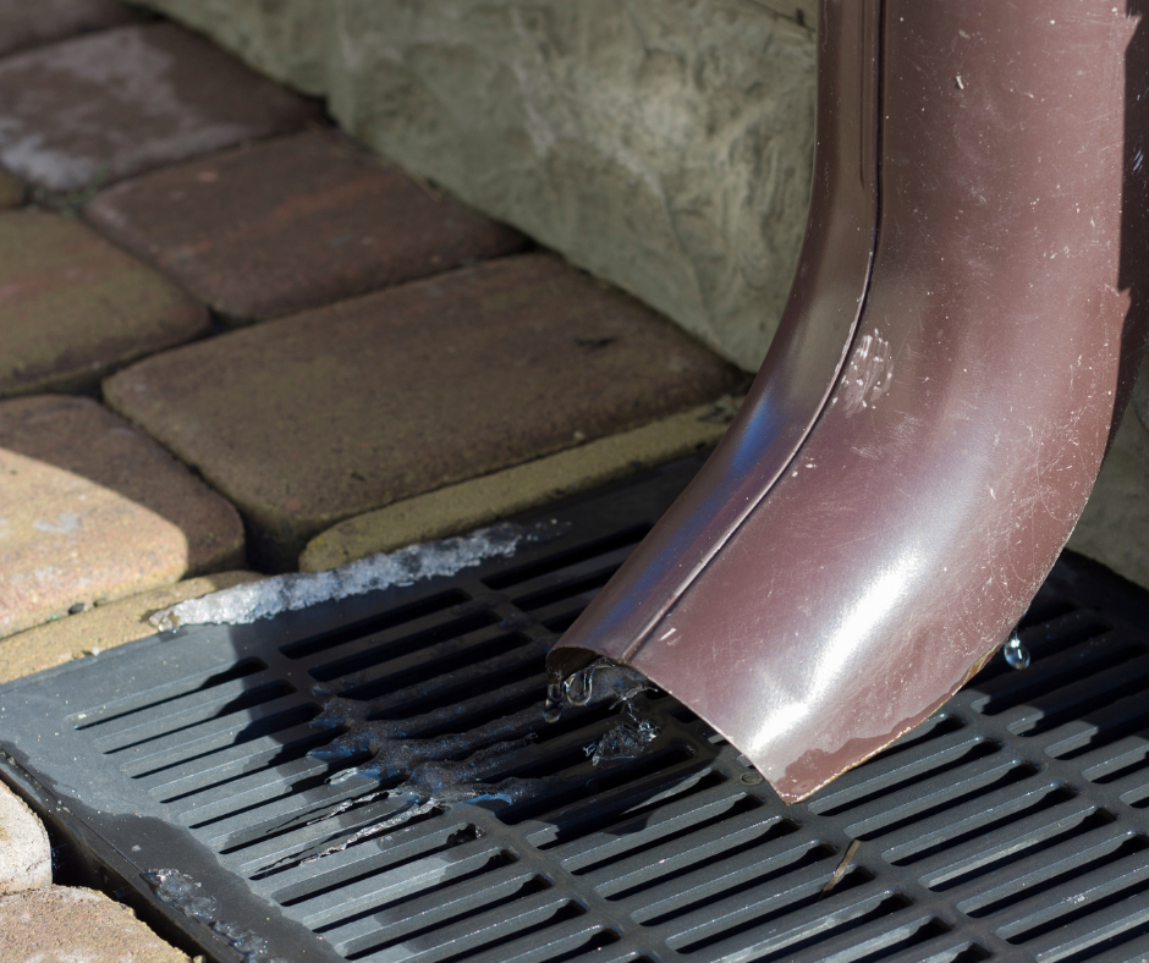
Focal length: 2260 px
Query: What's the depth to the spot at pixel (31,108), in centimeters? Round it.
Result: 89 centimeters
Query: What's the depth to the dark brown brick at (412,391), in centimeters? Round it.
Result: 69 centimeters
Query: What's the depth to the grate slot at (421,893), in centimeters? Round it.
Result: 52 centimeters
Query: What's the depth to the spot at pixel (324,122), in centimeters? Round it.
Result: 88 centimeters
